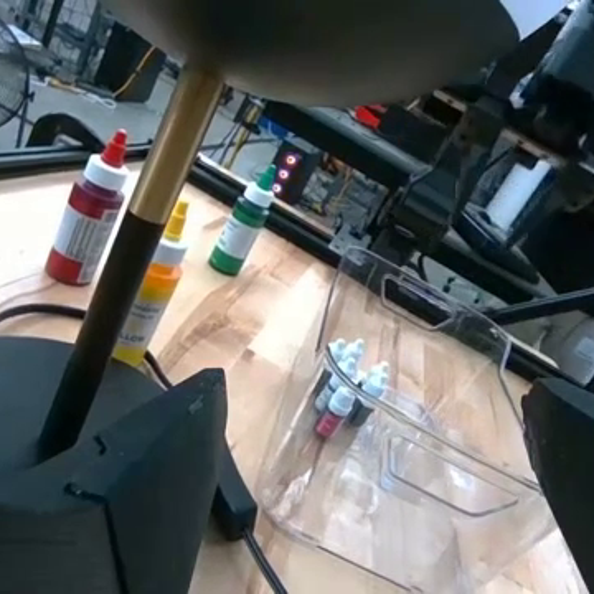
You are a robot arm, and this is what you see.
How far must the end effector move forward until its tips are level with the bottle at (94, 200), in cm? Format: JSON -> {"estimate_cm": 29.6}
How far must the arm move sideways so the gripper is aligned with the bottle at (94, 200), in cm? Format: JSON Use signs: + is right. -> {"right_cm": -18.6}
